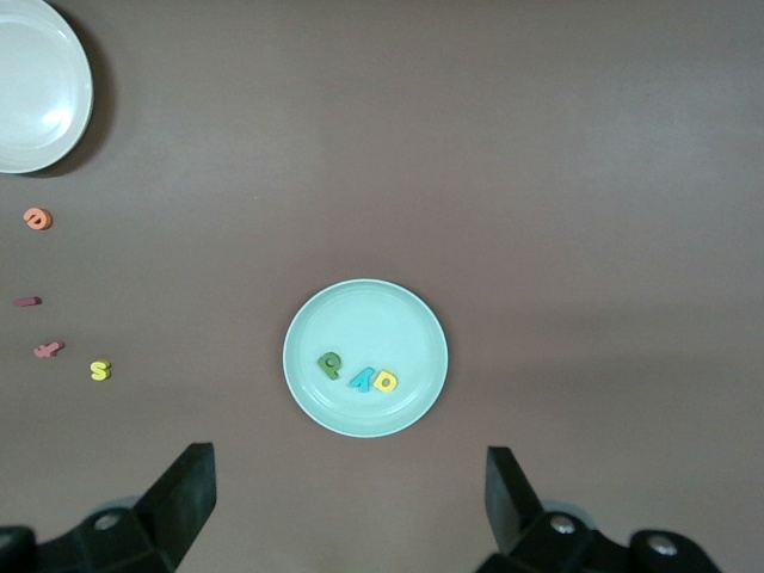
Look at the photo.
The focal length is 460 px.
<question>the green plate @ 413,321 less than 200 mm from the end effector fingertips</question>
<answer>nope</answer>
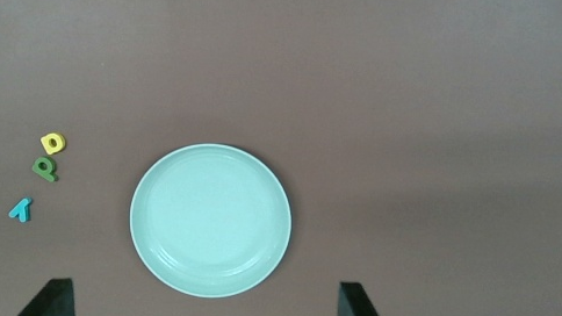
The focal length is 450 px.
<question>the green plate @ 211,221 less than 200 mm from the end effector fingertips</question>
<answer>nope</answer>
